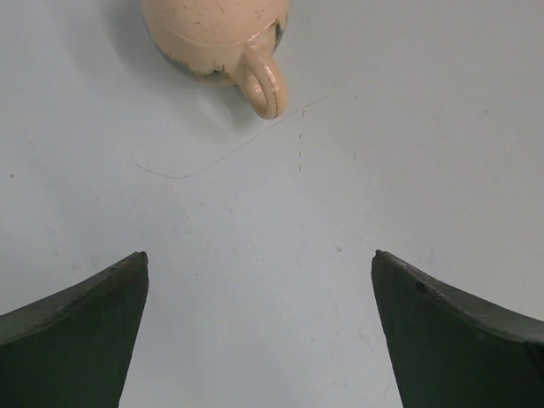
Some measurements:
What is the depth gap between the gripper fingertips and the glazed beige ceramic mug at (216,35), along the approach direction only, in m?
around 0.153m
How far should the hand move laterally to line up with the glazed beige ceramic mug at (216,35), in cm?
left 2.8cm
